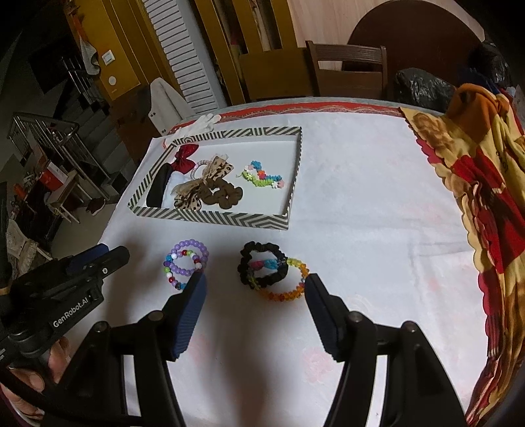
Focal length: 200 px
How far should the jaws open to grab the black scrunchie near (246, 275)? 0.064 metres
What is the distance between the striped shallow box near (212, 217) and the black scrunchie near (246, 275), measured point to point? 0.105 metres
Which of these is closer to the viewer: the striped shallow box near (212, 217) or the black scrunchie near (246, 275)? The black scrunchie
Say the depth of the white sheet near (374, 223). 0.255 metres
